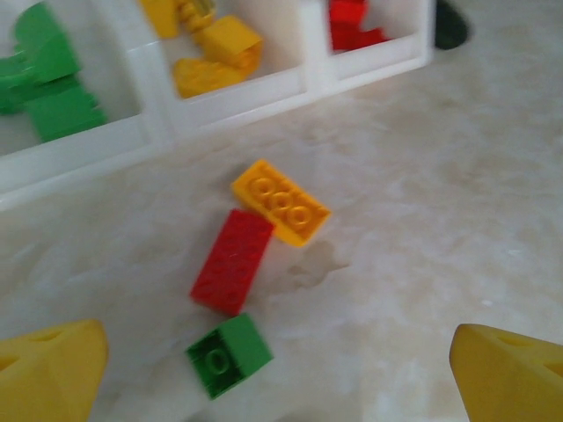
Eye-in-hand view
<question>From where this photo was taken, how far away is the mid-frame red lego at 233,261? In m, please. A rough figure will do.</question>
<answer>Approx. 0.21 m</answer>
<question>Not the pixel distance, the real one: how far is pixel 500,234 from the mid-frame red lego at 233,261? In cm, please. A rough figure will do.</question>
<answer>Approx. 22 cm</answer>
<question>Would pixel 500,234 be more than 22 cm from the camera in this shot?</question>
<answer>Yep</answer>
